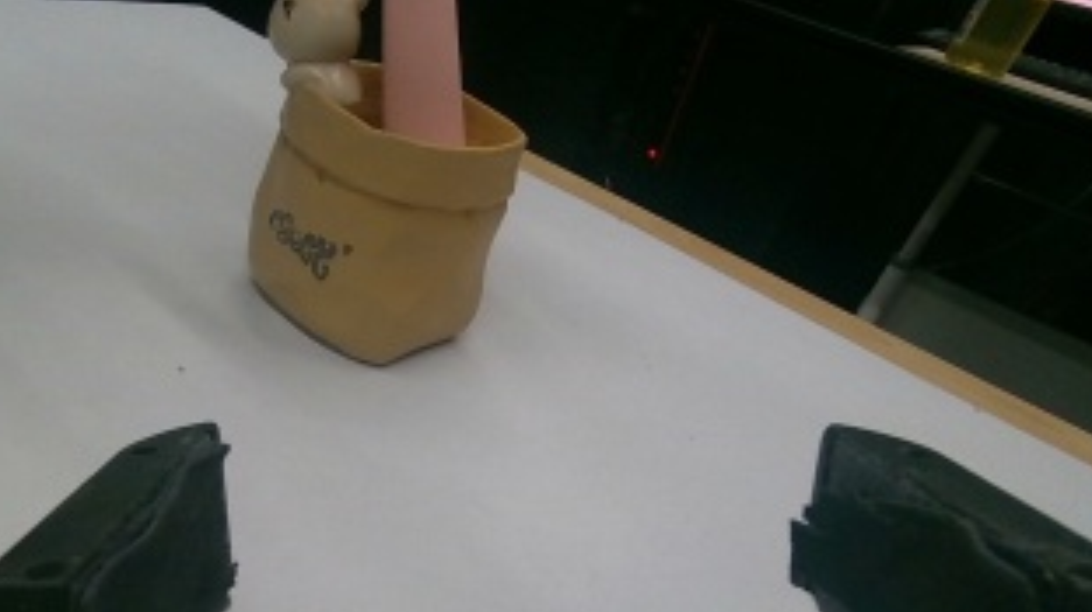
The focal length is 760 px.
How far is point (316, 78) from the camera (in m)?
0.23
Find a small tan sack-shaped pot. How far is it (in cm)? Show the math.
Pixel: (376, 215)
Edge pixels: (264, 181), (488, 250)
Size in pixels = √((488 − 264)² + (250 − 181)²) = 234 px
True size ≈ 7.6 cm
Distance = focal length × true size ÷ size in pixels = 760 × 7.6 ÷ 234 = 24.7 cm
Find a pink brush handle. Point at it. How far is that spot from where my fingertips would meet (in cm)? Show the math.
Where the fingertips would meet: pixel (510, 460), depth ≈ 11.2 cm
Pink brush handle: pixel (421, 57), depth ≈ 23.5 cm
Forward = object depth − fingertip depth = 23.5 − 11.2 = 12.3 cm
Right of the fingertips ≈ -1.8 cm
Down from the fingertips ≈ -11.7 cm
Distance = √(forward² + right² + down²) = √(12.3² + (-1.8)² + (-11.7)²) = 17.1 cm
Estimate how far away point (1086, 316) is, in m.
1.38
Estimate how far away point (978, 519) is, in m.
0.07
